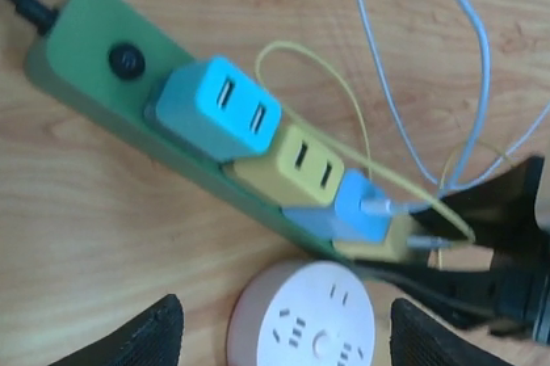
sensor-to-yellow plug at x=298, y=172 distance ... 23 cm
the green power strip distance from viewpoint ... 20 cm
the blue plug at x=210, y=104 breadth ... 5 cm
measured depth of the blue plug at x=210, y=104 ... 19 cm
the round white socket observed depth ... 30 cm
